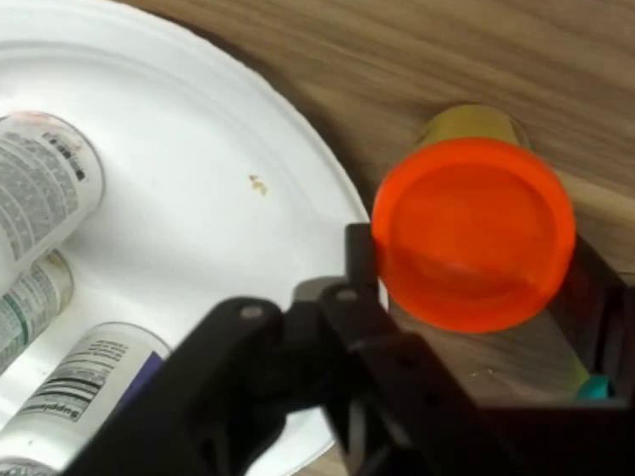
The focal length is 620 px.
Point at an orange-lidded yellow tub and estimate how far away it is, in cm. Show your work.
Location: (473, 228)
Endpoints: (407, 156), (538, 312)
Span in the image = √((538 − 407)² + (312 − 156)²) = 204 px
Physical span ≈ 5.1 cm
Distance = focal length × physical span / span in the image = 620 × 5.1 / 204 = 15.5 cm
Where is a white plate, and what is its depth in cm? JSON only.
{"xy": [211, 207], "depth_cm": 22.9}
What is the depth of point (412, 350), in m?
0.098
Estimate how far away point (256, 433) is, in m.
0.115
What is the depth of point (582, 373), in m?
0.234
